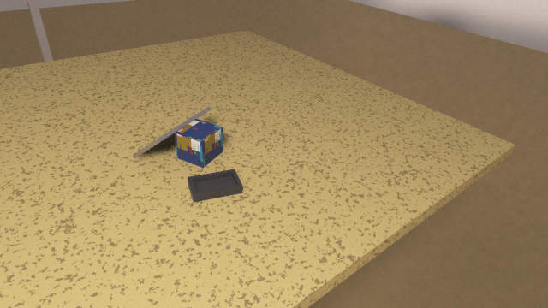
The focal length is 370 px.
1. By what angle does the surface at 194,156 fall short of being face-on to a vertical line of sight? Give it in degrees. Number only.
90
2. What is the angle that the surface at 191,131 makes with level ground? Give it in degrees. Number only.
0
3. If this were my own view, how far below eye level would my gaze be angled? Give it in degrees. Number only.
34
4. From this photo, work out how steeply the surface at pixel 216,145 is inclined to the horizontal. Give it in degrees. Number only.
90
